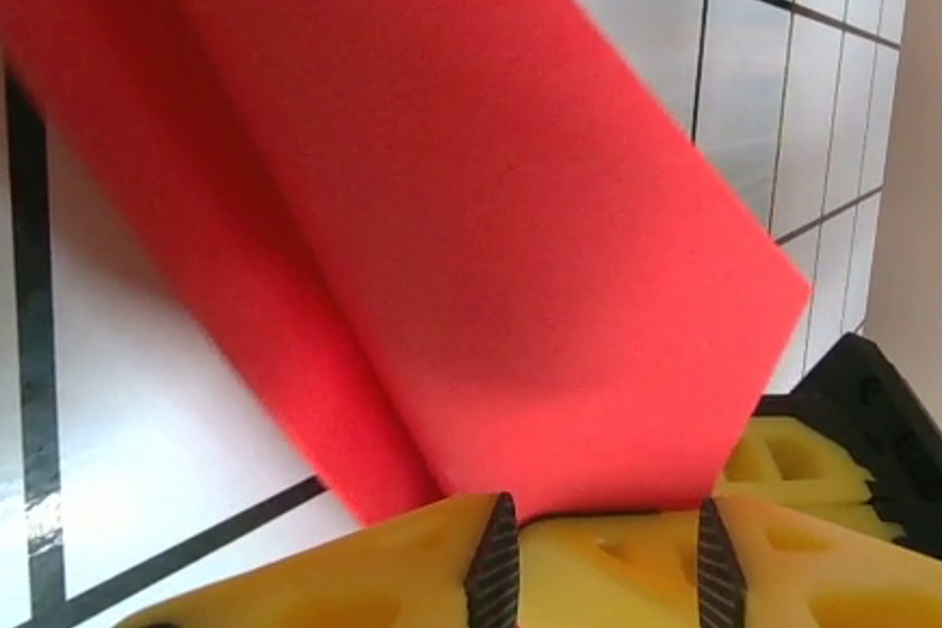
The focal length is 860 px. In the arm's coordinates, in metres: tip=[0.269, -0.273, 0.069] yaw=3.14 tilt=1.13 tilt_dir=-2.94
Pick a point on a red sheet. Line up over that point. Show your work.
Red sheet: pixel (477, 271)
Going straight down, the gripper lands at: (217, 413)
Error right in the image ≈ 0.004 m
Error up in the image ≈ 0.026 m
Image right, in the arm's axes = (cos(yaw), sin(yaw)) = (cos(3.14), sin(3.14)) = (-1.000, 0.002)
Image up, in the arm's axes = (-sin(yaw), cos(yaw)) = (-0.002, -1.000)
Move = error right × image right + error up × image up = 0.004 × (-1.000, 0.002) + 0.026 × (-0.002, -1.000) = (-0.004, -0.026) m
Goal = tip + move = (0.269, -0.273) + (-0.004, -0.026) = (0.265, -0.299) m
Length of the move = √((-0.004)² + (-0.026)²) = 0.026 m
Lined up before moving (within 0.02 m)? 0.026 ≥ 0.02, so no
